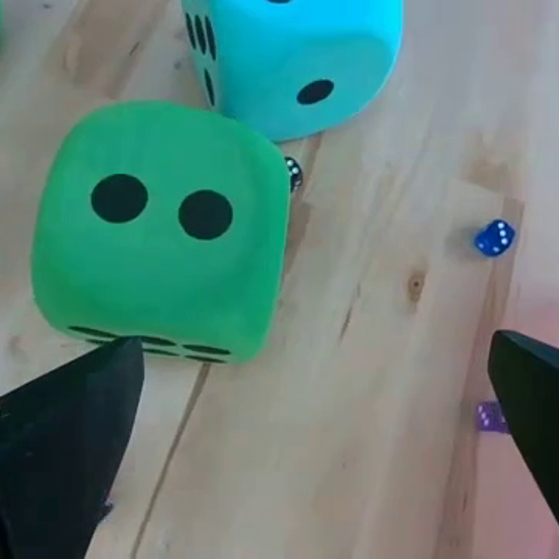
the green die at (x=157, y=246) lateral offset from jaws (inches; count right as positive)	-2
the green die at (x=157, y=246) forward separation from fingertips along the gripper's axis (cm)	5
